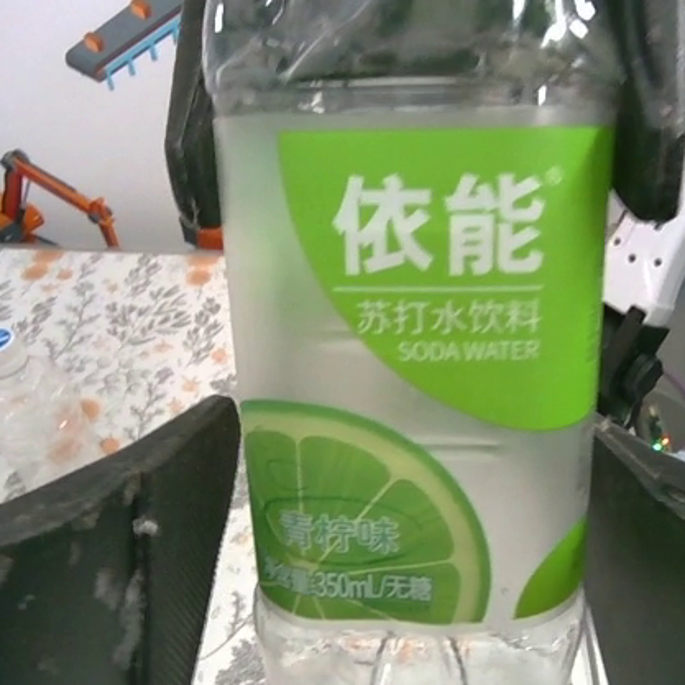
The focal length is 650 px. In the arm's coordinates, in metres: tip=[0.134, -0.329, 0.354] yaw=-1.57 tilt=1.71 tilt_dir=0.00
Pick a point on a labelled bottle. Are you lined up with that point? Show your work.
Labelled bottle: at (414, 89)
Going straight down, the gripper lands: below the picture
Gap right in the picture ~ 0.007 m
Gap up in the picture ~ -0.023 m (measured parallel to the ground, though from here the point appears above the landing spot)
Picture right, in the arm's axes = (cos(yaw), sin(yaw)) = (cos(-1.57), sin(-1.57)) = (0.001, -1.000)
Picture up, in the arm's axes = (-sin(yaw), cos(yaw)) = (1.000, 0.001)
Move = gap right * picture right + gap up * picture up = 0.007 * (0.001, -1.000) + (-0.023) * (1.000, 0.001) = (-0.023, -0.007) m
Goal = tip + move = (0.134, -0.329) + (-0.023, -0.007) = (0.111, -0.336) m
Distance to move = sqrt((-0.023)**2 + (-0.007)**2) = 0.024 m
Lined up (within 0.02 m)? 0.024 >= 0.02, so no
